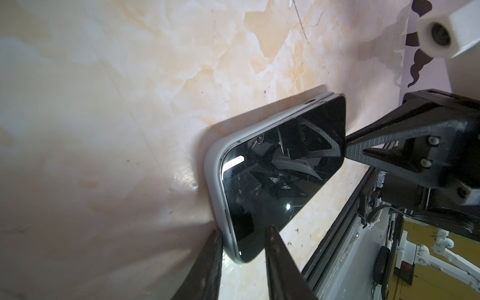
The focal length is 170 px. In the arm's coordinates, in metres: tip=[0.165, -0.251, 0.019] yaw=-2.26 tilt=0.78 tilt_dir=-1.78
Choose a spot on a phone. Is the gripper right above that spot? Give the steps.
Phone: pixel (283, 182)
Going straight down, the gripper lands at: (241, 240)
Error right in the picture ~ 0.032 m
Error up in the picture ~ 0.025 m
Picture right, in the arm's axes = (cos(yaw), sin(yaw)) = (cos(-2.26), sin(-2.26)) = (-0.636, -0.772)
Picture up, in the arm's axes = (-sin(yaw), cos(yaw)) = (0.772, -0.636)
Move = error right * picture right + error up * picture up = 0.032 * (-0.636, -0.772) + 0.025 * (0.772, -0.636) = (-0.001, -0.041) m
Target = tip + move = (0.165, -0.251) + (-0.001, -0.041) = (0.164, -0.292) m
Length of the move = sqrt((-0.001)**2 + (-0.041)**2) = 0.041 m
Lined up (within 0.02 m)? 0.041 >= 0.02, so no
